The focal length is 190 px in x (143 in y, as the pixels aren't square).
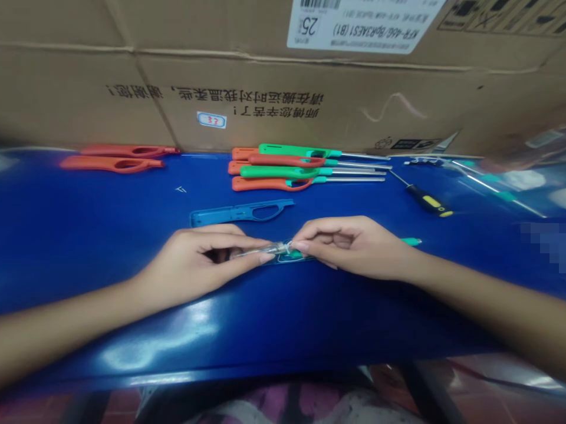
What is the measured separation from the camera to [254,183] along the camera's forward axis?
0.968ft

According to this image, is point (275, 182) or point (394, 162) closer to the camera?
point (275, 182)

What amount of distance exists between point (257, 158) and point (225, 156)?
84 millimetres

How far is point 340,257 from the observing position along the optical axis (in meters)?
0.186

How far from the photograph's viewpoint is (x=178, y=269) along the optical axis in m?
0.152

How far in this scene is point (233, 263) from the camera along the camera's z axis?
174 mm

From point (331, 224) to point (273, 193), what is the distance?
13.6 cm

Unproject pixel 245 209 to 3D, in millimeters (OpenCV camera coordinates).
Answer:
(-55, -6, 272)

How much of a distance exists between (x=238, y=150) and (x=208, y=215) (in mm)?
175

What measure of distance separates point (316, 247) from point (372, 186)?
0.223 m

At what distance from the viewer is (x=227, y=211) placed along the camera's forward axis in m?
0.263

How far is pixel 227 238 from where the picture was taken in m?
0.175

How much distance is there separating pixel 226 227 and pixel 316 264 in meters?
0.116

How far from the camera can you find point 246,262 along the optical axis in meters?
0.180

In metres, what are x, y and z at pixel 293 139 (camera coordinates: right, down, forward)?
(0.017, -0.171, 0.342)

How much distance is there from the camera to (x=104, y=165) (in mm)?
272

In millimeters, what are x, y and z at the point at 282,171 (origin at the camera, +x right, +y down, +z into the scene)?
(-2, -84, 295)

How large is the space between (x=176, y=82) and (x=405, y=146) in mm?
421

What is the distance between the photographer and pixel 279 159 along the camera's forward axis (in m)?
0.306
